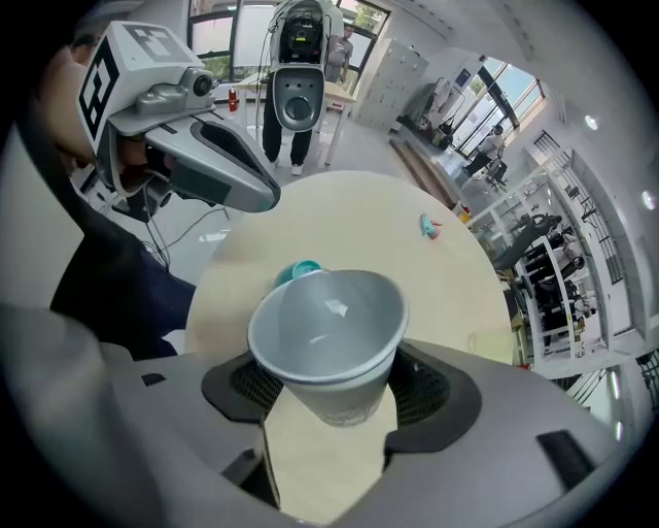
Find the depth of the small teal-and-pink toy located at (429, 227).
A) 393 millimetres
B) 229 millimetres
A)

Looking at this photo, what's the depth of the point at (223, 292)?
A) 382 millimetres
B) 108 millimetres
C) 203 millimetres
D) 717 millimetres
C)

The point at (480, 253) is how far from the small teal-and-pink toy located at (429, 227)?
A) 342 millimetres
B) 563 millimetres
A)

